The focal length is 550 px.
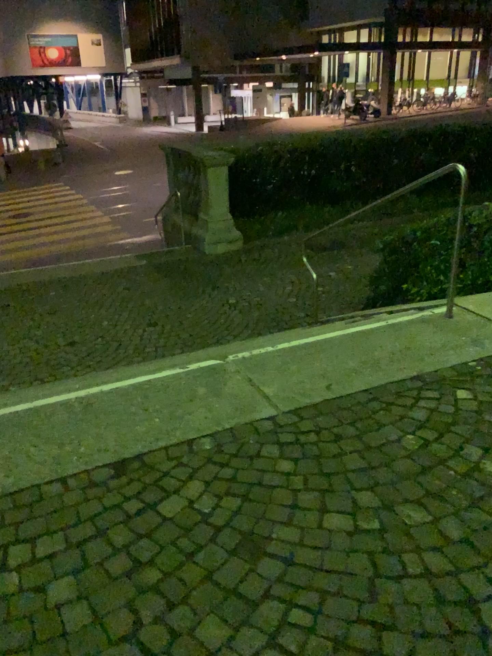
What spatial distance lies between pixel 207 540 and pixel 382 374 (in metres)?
1.44

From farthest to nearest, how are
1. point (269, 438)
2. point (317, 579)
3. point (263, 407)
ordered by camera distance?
1. point (263, 407)
2. point (269, 438)
3. point (317, 579)

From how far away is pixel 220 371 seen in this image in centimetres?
302

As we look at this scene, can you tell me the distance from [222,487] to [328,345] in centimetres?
138

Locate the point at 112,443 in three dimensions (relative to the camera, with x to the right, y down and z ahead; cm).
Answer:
(-59, 55, 244)

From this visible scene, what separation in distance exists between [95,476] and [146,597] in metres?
0.67

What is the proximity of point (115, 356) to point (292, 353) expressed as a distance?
2.26m

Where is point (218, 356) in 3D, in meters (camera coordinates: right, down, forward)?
(-0.16, 0.21, 3.21)

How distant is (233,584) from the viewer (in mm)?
1714

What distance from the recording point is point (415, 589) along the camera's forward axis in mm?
1672

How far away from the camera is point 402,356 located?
311 centimetres

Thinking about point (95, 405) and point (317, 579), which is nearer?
point (317, 579)

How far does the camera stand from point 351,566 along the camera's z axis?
5.79ft

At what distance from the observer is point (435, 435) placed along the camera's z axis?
2.39m

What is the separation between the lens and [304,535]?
189 centimetres

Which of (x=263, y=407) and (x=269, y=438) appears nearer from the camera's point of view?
(x=269, y=438)

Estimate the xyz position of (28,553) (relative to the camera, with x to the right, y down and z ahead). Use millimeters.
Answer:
(-740, 794, 1863)

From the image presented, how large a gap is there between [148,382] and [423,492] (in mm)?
1515

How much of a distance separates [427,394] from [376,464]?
643 mm

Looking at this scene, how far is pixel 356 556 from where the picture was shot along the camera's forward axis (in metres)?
1.80

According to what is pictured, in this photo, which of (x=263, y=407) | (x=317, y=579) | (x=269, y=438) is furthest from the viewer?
(x=263, y=407)

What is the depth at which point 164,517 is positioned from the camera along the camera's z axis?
199 cm
